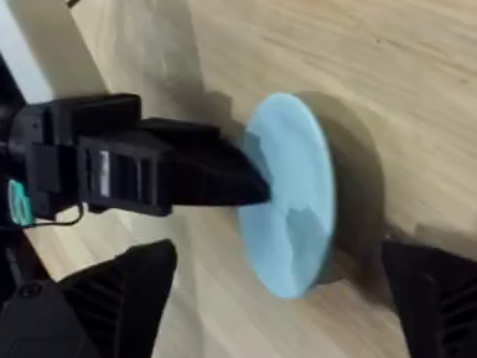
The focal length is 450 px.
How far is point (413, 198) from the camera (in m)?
0.22
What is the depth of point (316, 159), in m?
0.22
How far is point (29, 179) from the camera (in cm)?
25.1
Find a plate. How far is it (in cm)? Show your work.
Location: (289, 186)
Endpoints: (282, 296), (293, 96)
Size in pixels = √((293 - 282)² + (296 - 96)²) = 200 px
Real size ≈ 11.0 cm
Depth = focal length · real size / size in pixels = 450 · 11.0 / 200 = 24.8 cm
